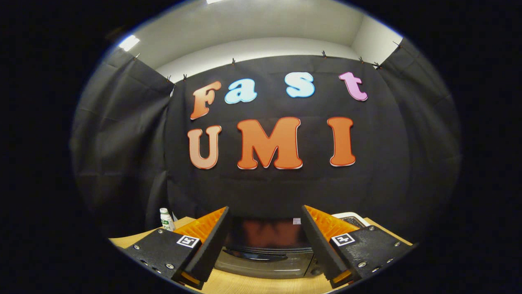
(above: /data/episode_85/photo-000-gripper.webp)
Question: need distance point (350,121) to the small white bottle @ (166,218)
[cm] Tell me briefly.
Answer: It comes to 101.1 cm.

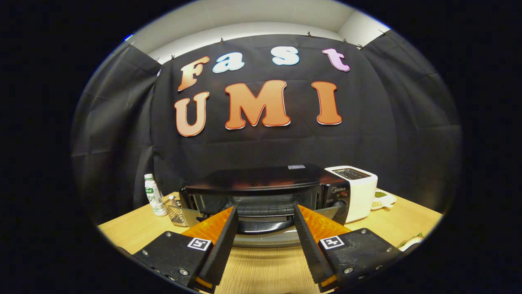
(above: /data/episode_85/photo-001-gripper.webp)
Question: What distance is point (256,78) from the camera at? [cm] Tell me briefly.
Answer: Roughly 67.6 cm.

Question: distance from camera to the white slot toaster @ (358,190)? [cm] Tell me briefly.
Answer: Its depth is about 23.9 cm.

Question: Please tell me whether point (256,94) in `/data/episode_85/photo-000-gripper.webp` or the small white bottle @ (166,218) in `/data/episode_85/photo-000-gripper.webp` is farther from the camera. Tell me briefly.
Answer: Point (256,94) in `/data/episode_85/photo-000-gripper.webp` is further.

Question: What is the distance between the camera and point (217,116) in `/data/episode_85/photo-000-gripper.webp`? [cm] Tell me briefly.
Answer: I'd estimate 79.1 cm.

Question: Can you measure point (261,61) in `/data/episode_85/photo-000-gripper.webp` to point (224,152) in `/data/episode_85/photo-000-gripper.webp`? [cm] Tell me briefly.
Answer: Around 78.6 cm, point to point.

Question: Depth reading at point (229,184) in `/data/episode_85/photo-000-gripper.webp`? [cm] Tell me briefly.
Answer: Somewhere near 70.2 cm.

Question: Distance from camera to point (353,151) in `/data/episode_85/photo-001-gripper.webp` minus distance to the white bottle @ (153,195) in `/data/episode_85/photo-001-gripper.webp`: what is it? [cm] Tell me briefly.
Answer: My estimate is 29.9 cm.

